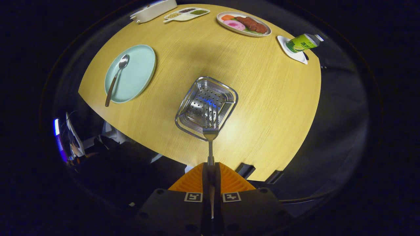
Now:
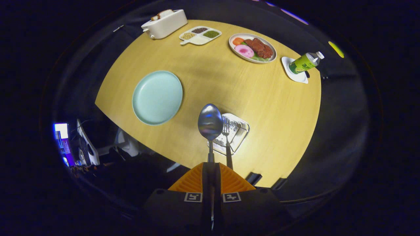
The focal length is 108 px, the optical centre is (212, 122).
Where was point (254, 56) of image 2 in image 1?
[245, 29]
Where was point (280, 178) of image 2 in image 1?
[276, 170]
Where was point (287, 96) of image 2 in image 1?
[285, 73]
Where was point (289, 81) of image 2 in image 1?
[286, 58]
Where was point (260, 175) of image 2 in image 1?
[252, 167]
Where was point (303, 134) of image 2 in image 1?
[303, 119]
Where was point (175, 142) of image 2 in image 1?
[145, 125]
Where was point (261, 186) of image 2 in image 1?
[254, 179]
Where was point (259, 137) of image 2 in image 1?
[251, 118]
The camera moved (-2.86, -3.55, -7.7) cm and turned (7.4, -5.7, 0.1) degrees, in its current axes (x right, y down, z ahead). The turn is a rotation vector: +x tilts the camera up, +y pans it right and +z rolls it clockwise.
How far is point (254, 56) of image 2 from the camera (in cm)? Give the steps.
In image 1: (245, 29)
Lens distortion: too large to triangulate
Depth ≈ 31.1 cm
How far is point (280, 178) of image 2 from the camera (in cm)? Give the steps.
In image 1: (276, 170)
Lens distortion: too large to triangulate
Depth ≈ 32.4 cm
